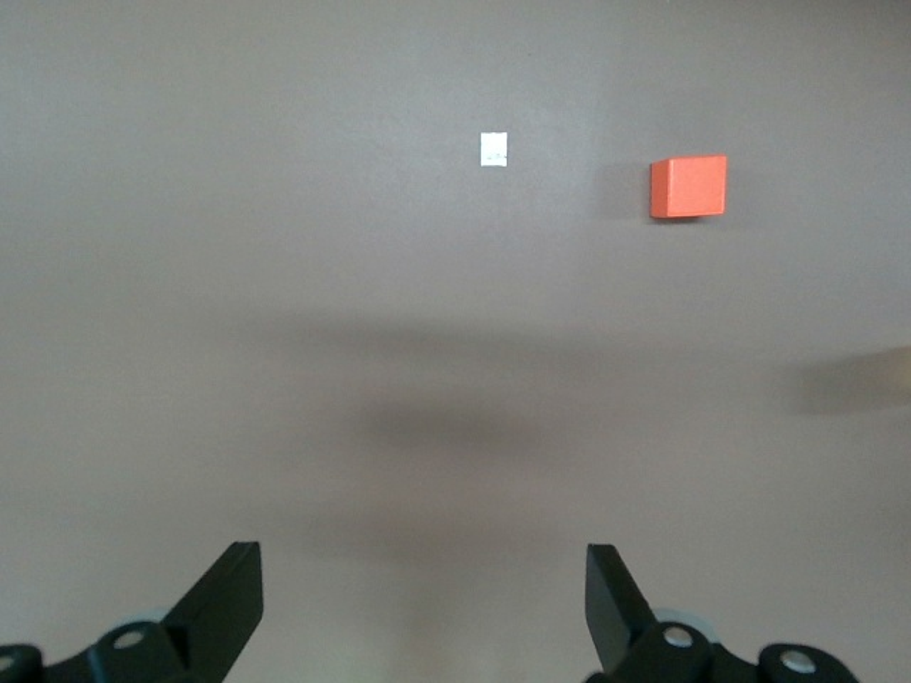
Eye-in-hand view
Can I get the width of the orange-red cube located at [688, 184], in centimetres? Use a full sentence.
The breadth of the orange-red cube located at [688, 184] is about 6.1 cm.

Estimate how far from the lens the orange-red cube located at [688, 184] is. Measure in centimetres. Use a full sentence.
The orange-red cube located at [688, 184] has a depth from the camera of 46.7 cm.

